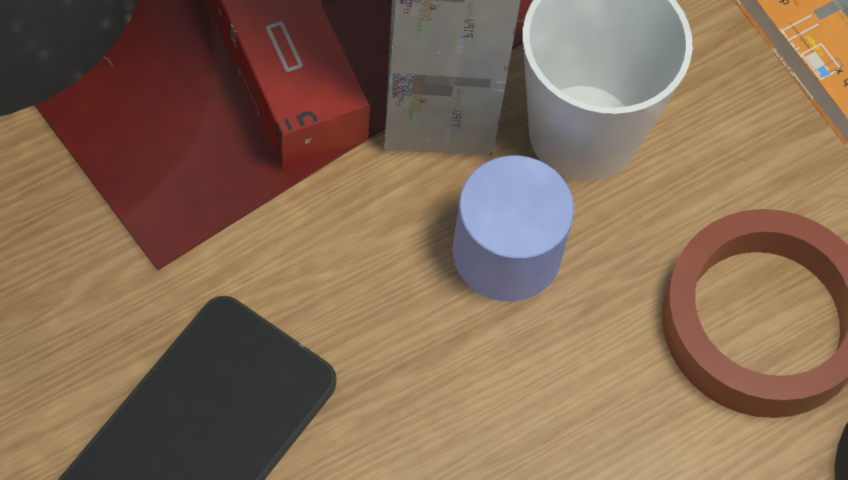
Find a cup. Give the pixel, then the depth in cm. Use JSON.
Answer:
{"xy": [600, 73], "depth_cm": 108.1}

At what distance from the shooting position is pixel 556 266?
3.383ft

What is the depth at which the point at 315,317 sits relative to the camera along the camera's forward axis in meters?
1.03

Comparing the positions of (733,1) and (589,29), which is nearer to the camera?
(589,29)

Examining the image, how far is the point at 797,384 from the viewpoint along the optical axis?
1005 mm

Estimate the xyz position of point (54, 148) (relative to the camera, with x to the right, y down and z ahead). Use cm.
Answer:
(-18.6, -4.6, 106.5)

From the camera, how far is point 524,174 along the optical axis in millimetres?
1014

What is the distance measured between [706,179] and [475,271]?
13.8 cm

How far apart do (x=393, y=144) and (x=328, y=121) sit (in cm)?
4.4

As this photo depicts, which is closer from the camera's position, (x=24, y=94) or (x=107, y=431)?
(x=107, y=431)

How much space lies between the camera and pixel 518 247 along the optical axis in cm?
99.7

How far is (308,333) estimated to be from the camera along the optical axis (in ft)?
3.38

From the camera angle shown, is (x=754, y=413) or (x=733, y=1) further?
(x=733, y=1)

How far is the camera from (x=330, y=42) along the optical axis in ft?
3.45

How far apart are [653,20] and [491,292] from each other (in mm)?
154

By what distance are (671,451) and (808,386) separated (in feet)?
0.24

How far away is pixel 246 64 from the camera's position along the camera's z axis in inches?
41.49

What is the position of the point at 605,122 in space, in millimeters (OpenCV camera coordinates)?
(85, -55, 995)
